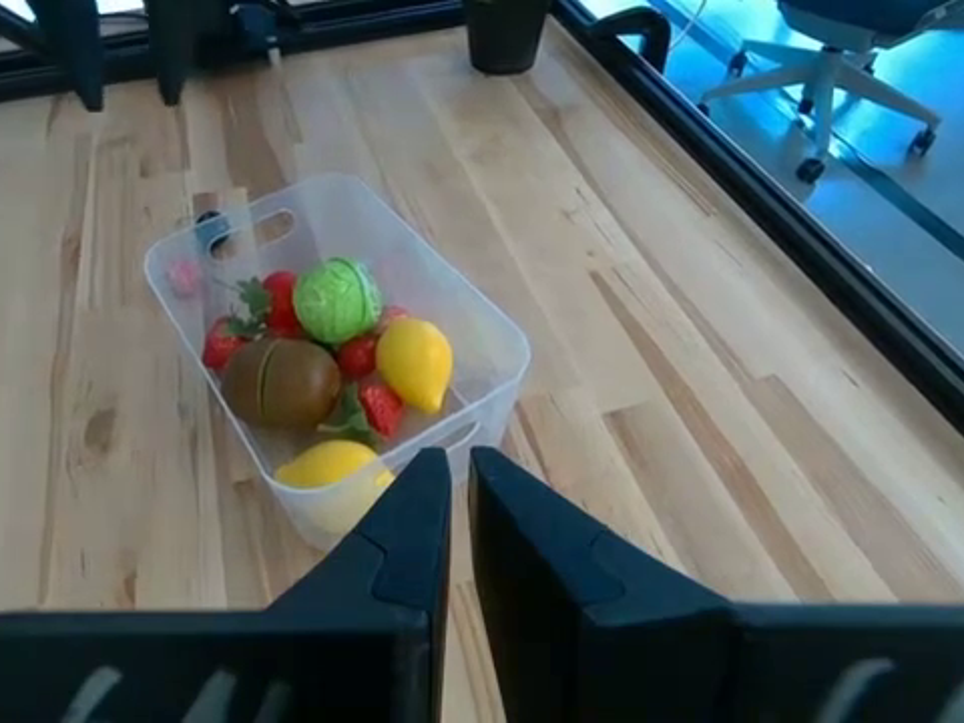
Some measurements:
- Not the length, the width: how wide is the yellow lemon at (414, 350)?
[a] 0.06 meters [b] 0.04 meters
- [b]
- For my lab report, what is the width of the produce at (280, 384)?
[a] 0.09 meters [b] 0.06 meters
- [b]
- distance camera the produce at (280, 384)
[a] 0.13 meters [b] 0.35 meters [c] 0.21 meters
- [b]
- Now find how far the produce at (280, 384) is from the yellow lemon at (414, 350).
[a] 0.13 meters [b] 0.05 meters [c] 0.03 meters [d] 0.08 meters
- [d]
